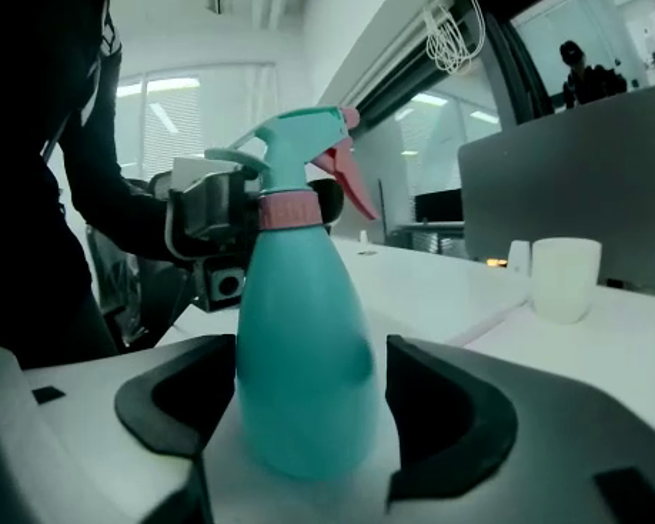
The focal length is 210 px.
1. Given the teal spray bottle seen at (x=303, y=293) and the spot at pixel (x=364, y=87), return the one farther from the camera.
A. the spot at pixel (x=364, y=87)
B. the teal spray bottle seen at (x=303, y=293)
A. the spot at pixel (x=364, y=87)
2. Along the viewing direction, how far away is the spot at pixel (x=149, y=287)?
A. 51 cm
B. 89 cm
B. 89 cm
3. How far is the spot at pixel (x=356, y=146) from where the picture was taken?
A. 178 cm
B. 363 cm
A. 178 cm
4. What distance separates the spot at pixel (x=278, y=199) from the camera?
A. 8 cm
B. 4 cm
A. 8 cm
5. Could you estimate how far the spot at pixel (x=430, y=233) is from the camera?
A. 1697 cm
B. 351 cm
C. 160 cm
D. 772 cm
C. 160 cm
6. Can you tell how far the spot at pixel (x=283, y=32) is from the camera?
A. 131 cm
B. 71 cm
A. 131 cm
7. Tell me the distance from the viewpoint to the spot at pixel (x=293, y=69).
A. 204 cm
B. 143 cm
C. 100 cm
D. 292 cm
B. 143 cm
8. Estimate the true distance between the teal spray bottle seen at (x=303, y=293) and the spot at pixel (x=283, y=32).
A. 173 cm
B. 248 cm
B. 248 cm
